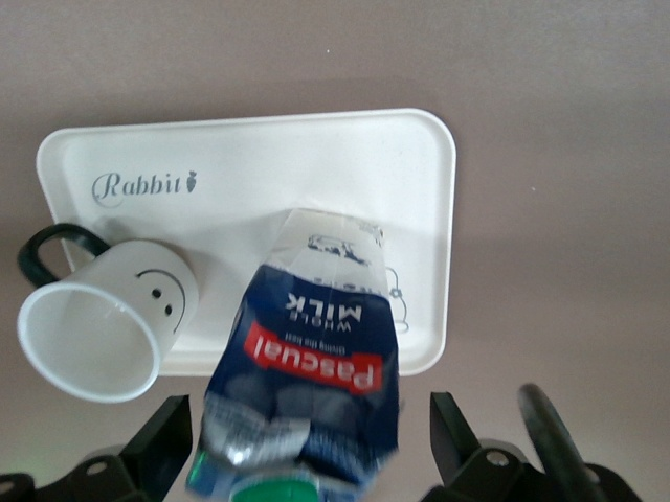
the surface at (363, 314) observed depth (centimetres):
17.8
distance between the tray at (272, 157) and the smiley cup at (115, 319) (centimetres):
17.6
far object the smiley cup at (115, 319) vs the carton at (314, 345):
smiley cup
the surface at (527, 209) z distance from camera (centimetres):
30.1
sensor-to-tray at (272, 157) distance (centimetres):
29.2
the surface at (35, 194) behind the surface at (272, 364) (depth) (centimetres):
16.8
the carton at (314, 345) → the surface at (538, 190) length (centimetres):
22.3
